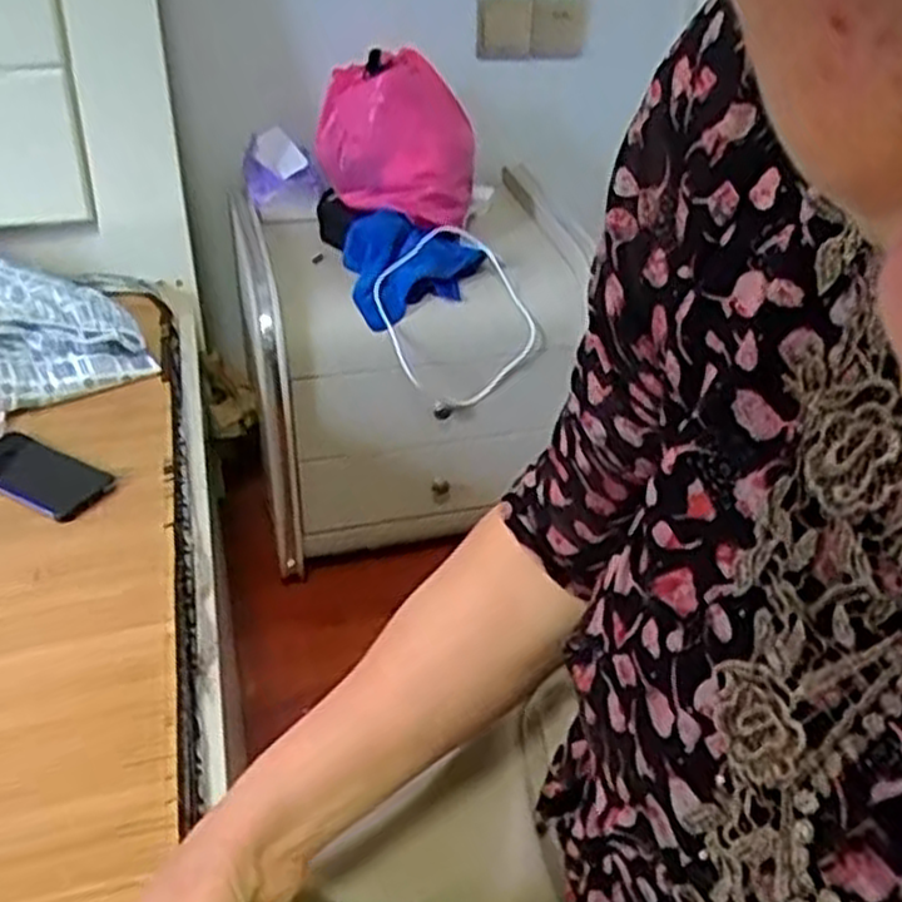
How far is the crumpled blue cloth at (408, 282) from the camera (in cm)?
123.0
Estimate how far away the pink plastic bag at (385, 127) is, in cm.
126.6
